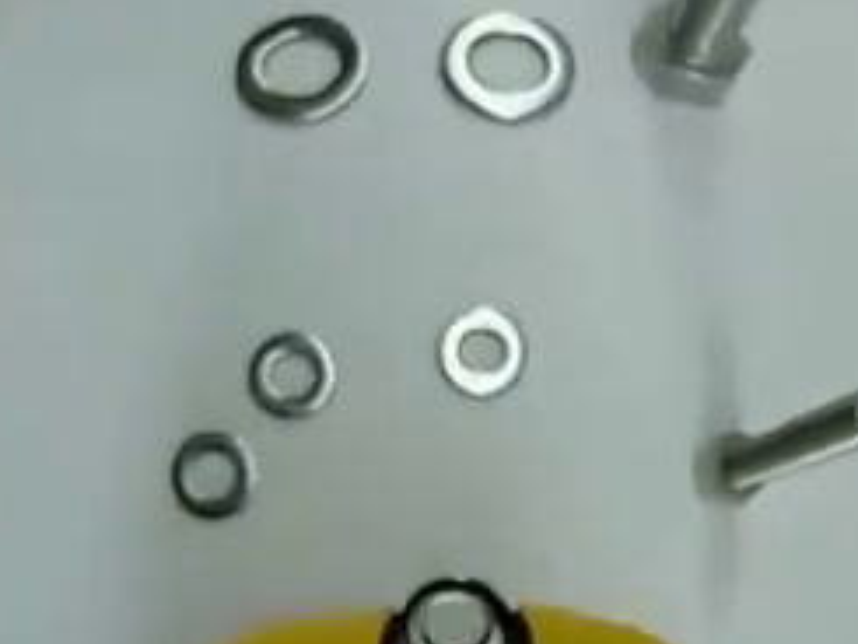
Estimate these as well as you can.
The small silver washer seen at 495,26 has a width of 3.3 centimetres.
